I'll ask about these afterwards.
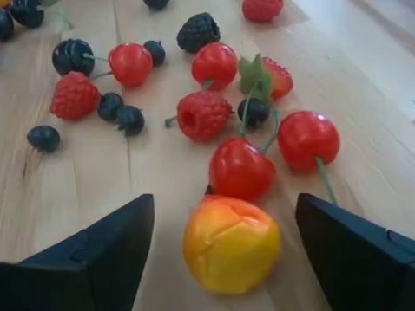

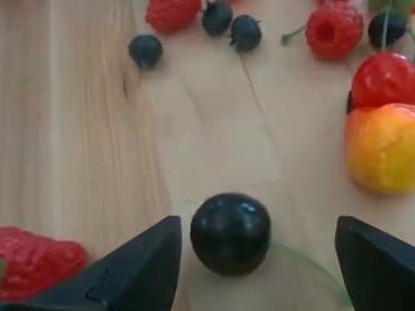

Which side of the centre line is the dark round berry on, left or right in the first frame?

left

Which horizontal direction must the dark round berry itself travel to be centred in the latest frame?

right

